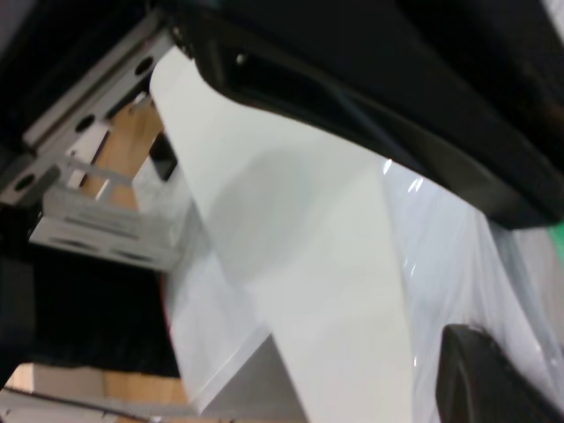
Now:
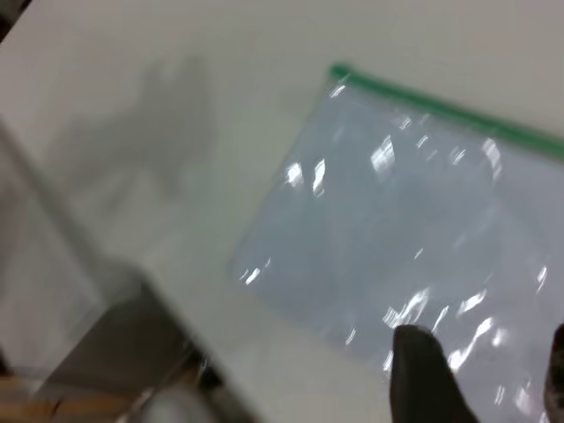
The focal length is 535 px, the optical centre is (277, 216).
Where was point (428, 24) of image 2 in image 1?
out of view
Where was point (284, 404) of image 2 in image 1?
out of view
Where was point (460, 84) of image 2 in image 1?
out of view
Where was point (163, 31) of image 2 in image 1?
out of view
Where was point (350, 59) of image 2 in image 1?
out of view
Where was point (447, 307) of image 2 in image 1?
out of view
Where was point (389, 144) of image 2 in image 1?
out of view
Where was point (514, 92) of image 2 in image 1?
out of view
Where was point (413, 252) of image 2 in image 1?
out of view
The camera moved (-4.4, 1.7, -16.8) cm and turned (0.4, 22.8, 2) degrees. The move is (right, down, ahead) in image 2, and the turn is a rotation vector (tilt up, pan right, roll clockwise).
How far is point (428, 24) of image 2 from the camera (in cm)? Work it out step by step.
Match in image 1: out of view, so can't triangulate
Estimated depth ~ 49.3 cm
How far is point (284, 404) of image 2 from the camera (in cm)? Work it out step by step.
Match in image 1: out of view, so can't triangulate
Estimated depth ~ 48.1 cm
